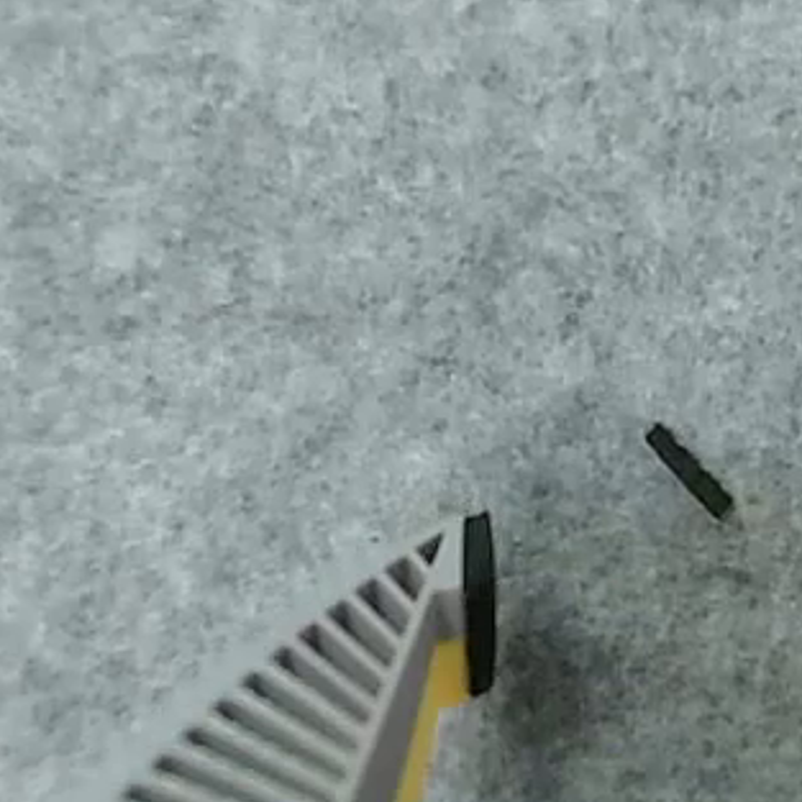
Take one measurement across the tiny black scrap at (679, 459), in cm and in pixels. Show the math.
True size ≈ 1.3 cm
Endpoints: (650, 429), (729, 513)
Size in pixels = √((729 - 650)² + (513 - 429)²) = 115 px
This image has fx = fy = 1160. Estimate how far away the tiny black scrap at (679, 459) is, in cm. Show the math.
Distance from the camera = focal length · true size / size in pixels = 1160 · 1.3 / 115 = 13.1 cm
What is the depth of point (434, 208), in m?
0.136
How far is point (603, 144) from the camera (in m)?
0.138
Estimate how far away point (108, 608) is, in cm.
13.1
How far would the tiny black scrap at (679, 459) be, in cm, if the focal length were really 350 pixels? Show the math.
Distance from the camera = focal length · true size / size in pixels = 350 · 1.3 / 115 = 4.0 cm
